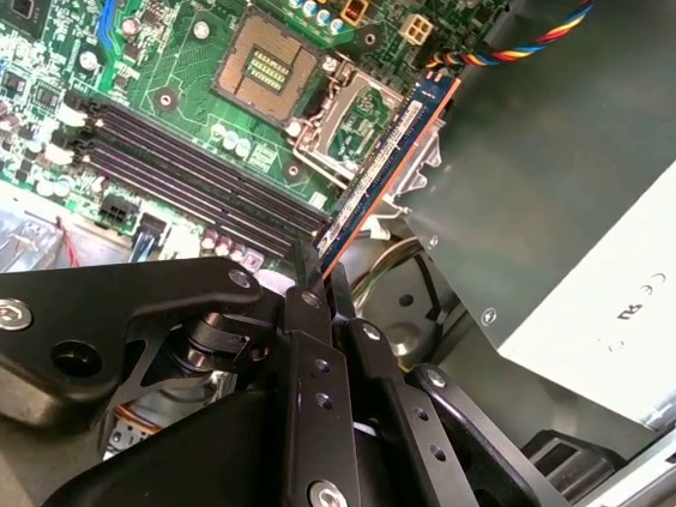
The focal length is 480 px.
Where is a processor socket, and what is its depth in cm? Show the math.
Location: (264, 66)
Opposite edges: (245, 108), (287, 31)
Apparent span = sqrt((287 - 245)**2 + (108 - 31)**2) = 88 px
Real span ~ 4.1 cm
Distance from the camera = focal length * real span / apparent span = 480 * 4.1 / 88 = 22.4 cm
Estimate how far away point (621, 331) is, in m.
0.15
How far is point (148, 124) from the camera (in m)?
0.24
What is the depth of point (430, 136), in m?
0.23
